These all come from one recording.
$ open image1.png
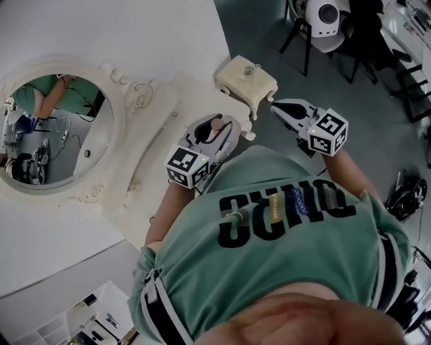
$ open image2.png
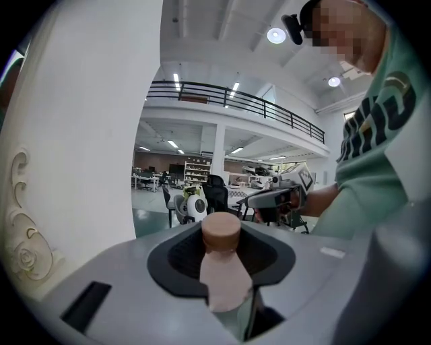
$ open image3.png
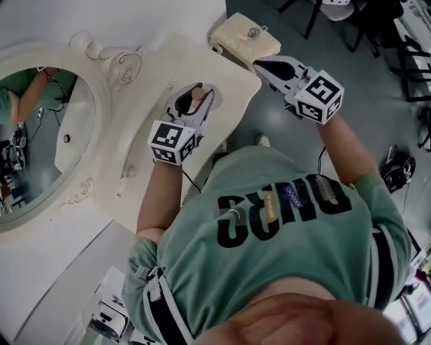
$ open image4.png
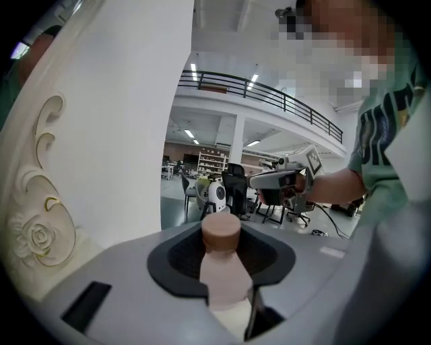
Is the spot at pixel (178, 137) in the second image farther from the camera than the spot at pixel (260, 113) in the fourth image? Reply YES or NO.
YES
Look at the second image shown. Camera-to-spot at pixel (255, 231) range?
about 0.08 m
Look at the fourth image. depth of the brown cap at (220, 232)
about 0.07 m
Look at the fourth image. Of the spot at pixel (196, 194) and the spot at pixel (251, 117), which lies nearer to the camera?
the spot at pixel (196, 194)
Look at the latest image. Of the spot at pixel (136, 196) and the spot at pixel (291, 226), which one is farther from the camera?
the spot at pixel (291, 226)
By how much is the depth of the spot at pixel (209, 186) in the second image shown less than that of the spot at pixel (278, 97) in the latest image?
1.07 m
